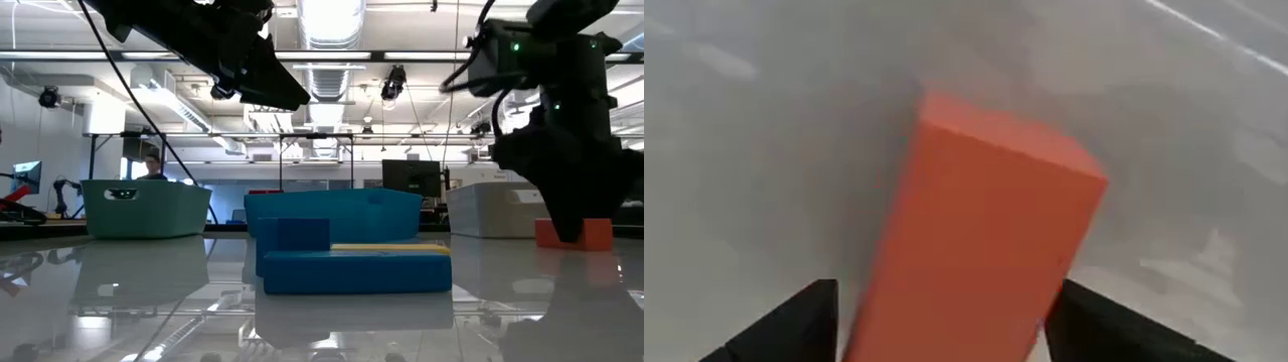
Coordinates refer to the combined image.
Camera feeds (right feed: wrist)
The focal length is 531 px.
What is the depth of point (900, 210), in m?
0.079
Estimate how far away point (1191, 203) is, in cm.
10.5
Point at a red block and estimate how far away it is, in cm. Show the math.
Position in the image: (968, 278)
Opposite edges: (873, 261), (1046, 314)
Apparent size = √((1046 − 873)² + (314 − 261)²) = 181 px
Actual size ≈ 2.9 cm
Distance = focal length × actual size ÷ apparent size = 531 × 2.9 ÷ 181 = 8.5 cm
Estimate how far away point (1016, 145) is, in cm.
7.8
